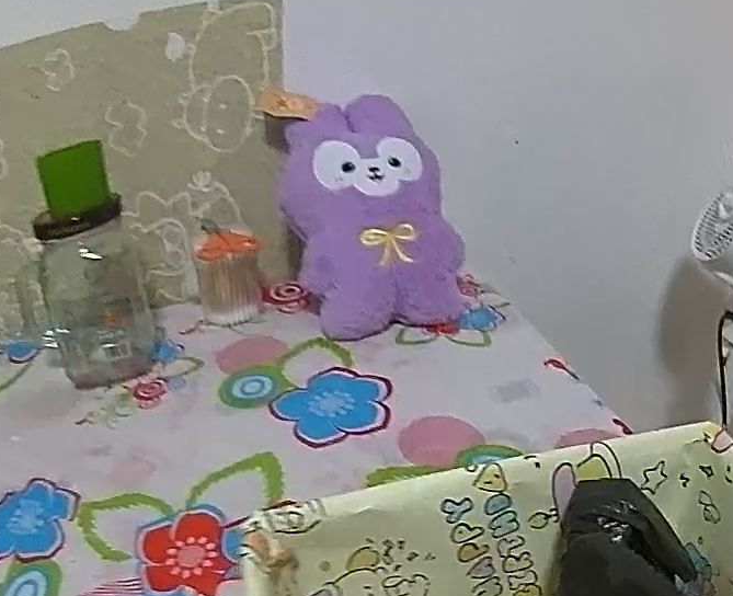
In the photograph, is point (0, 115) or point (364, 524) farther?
point (0, 115)

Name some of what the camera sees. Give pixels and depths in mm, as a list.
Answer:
- small orange-topped container (230, 279): 573 mm
- yellow cartoon-printed box (414, 553): 230 mm
- purple plush bunny (376, 219): 537 mm
- green lid (73, 180): 461 mm

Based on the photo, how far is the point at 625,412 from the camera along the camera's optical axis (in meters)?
0.862

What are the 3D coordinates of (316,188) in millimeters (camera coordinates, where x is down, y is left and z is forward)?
(-91, 42, 552)

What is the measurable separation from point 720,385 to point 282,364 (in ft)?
1.571

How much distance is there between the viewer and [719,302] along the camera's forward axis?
0.829 meters

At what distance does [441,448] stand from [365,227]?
205 millimetres

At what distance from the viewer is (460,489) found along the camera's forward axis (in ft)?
0.748

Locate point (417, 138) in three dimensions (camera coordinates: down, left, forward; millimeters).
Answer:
(-146, -44, 600)

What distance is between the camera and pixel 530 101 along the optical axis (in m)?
0.664

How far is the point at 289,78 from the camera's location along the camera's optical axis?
0.602 meters

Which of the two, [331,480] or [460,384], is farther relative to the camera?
[460,384]

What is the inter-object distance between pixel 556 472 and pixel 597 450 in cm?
1.9

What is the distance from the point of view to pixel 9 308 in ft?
1.985

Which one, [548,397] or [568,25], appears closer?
[548,397]

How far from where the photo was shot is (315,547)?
0.221 m

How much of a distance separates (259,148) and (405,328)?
22.4 cm

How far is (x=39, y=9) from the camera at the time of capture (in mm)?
515
